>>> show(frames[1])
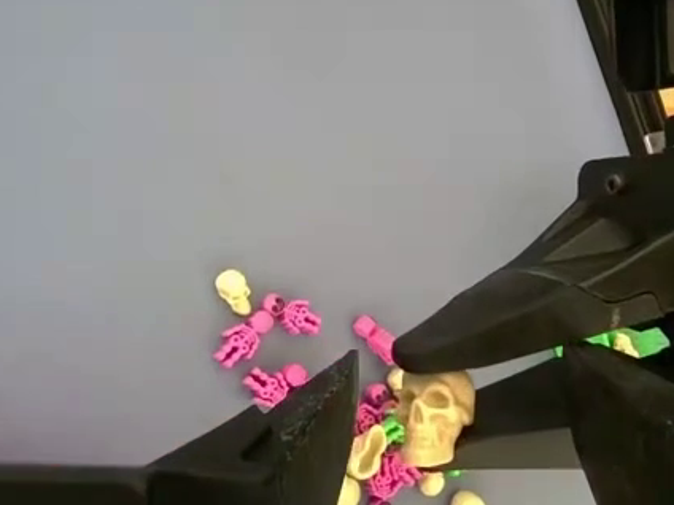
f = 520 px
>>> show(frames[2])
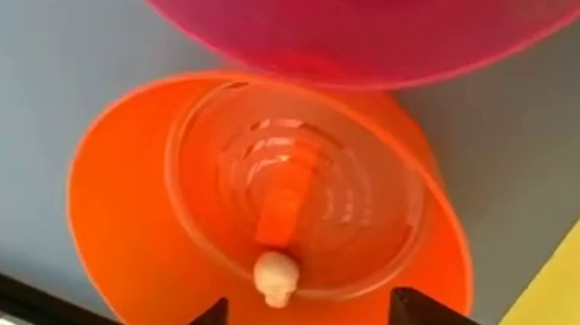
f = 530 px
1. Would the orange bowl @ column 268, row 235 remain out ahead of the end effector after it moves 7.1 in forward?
No
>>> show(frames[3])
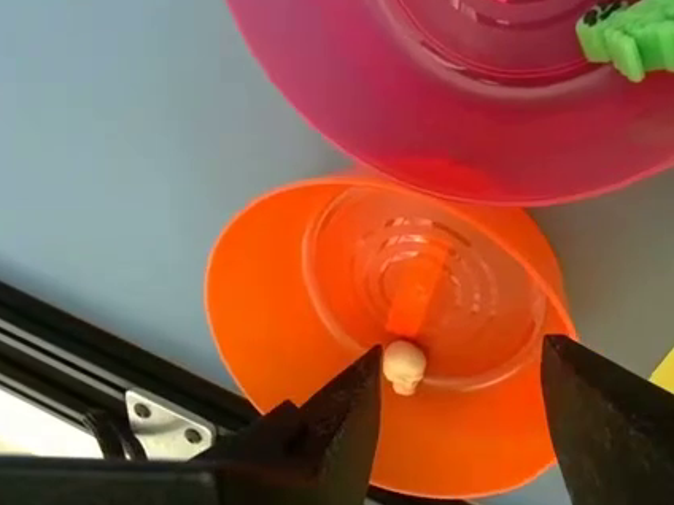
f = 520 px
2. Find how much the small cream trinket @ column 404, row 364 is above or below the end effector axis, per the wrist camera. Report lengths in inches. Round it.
Go 2 in down.
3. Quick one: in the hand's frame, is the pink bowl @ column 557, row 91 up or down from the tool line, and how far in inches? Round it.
2 in up in the tool frame.
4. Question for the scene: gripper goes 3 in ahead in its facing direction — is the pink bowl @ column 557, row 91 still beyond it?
No
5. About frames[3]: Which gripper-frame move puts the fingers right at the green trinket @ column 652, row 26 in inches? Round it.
It's 2 in right, 3 in up and 1 in forward.
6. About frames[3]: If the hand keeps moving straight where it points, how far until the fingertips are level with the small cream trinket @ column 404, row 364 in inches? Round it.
Estimated 3 in.
